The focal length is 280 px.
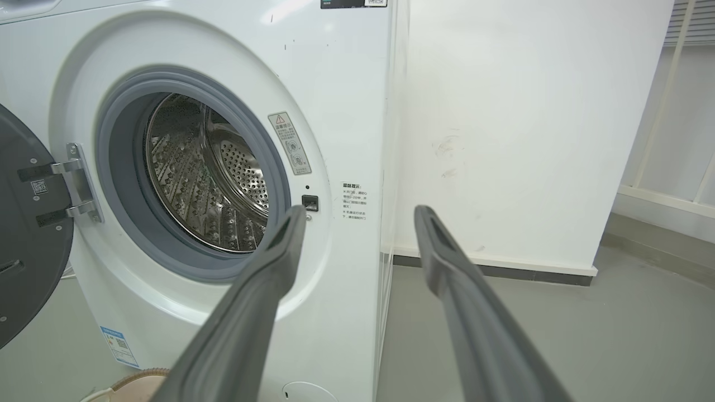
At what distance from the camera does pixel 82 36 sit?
0.34 m

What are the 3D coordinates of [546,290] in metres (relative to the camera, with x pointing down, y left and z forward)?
(0.315, -0.654, 0.926)

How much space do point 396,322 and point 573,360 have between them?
45.5cm

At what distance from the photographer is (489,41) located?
0.76 m

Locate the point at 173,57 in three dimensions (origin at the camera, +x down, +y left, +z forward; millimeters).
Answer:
(-179, 231, 342)

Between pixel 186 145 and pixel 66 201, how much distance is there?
35.4 cm

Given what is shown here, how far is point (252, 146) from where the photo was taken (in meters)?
0.36

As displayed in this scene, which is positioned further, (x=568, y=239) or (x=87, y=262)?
(x=568, y=239)

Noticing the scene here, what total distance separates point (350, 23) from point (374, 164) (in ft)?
0.48

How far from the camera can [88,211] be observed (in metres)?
0.46

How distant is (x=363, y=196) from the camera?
13.15 inches

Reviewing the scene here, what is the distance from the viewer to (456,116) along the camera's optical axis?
0.85 m

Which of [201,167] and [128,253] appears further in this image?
[201,167]

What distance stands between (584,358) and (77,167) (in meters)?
1.16

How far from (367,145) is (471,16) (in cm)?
69.9

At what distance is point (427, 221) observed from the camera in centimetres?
9.9

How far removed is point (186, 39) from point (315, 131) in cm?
19.8

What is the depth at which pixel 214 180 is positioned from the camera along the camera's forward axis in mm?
817

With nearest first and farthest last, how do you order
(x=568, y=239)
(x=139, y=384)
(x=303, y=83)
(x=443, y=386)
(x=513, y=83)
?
(x=303, y=83), (x=139, y=384), (x=443, y=386), (x=513, y=83), (x=568, y=239)

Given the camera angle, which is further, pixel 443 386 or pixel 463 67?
pixel 463 67

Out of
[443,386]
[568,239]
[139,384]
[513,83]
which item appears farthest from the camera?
[568,239]

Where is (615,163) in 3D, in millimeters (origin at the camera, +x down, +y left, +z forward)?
(-105, -777, 795)

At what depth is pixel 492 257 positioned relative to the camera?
0.97 m
